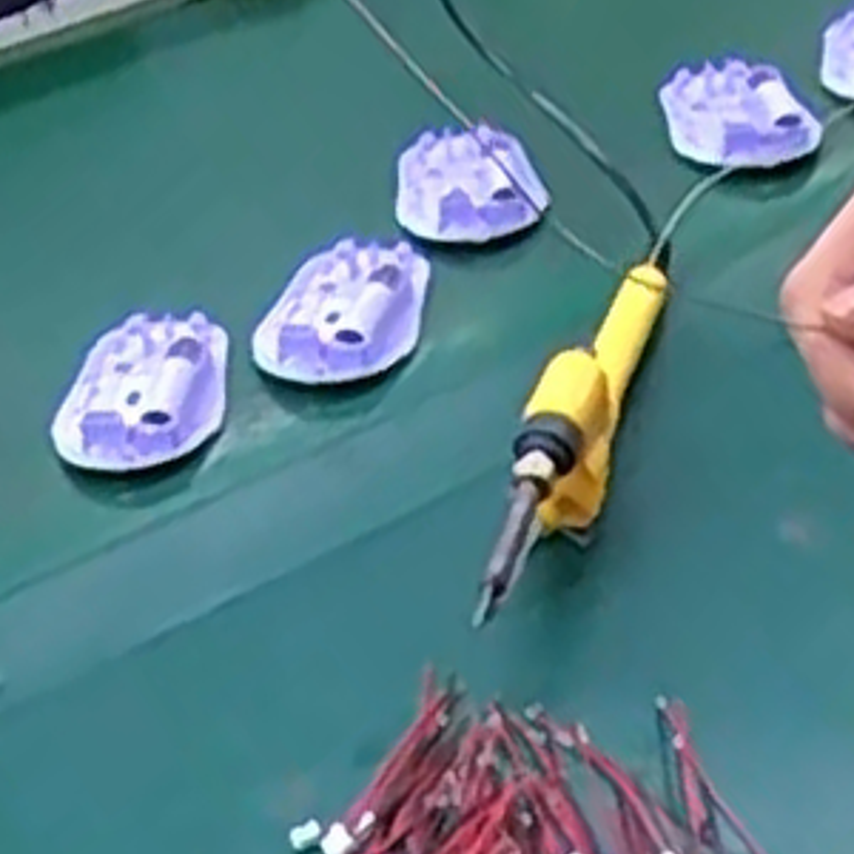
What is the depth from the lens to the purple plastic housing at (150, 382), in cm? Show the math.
Edges: (54, 415), (225, 415)
Real span across the view ≈ 6.6 cm
Apparent span = 225 - 54 = 171 px
Focal length ≈ 1740 px
Distance from the camera = focal length * real span / apparent span = 1740 * 6.6 / 171 = 67.2 cm
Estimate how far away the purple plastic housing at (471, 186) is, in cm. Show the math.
Edges: (394, 195), (549, 195)
Real span across the view ≈ 6.8 cm
Apparent span = 549 - 394 = 155 px
Distance from the camera = focal length * real span / apparent span = 1740 * 6.8 / 155 = 76.3 cm
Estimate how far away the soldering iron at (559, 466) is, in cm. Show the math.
Edges: (654, 260), (478, 625)
Real span across the view ≈ 13.1 cm
Apparent span = sqrt((654 - 478)^2 + (625 - 260)^2) = 405 px
Distance from the camera = focal length * real span / apparent span = 1740 * 13.1 / 405 = 56.3 cm
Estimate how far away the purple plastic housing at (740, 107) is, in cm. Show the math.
Edges: (664, 121), (821, 122)
Real span across the view ≈ 7.0 cm
Apparent span = sqrt((821 - 664)^2 + (122 - 121)^2) = 157 px
Distance from the camera = focal length * real span / apparent span = 1740 * 7.0 / 157 = 77.6 cm
